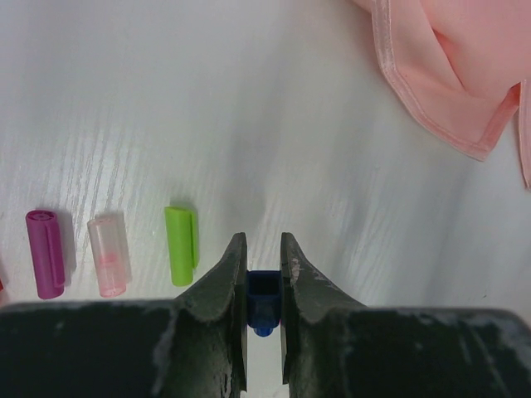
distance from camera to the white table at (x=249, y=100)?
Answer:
16 cm
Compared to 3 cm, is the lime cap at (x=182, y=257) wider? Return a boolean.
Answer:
false
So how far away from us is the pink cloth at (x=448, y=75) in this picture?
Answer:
16 cm
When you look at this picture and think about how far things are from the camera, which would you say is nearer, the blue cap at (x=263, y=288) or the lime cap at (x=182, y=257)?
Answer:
the blue cap
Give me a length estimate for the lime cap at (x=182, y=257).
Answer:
4 cm
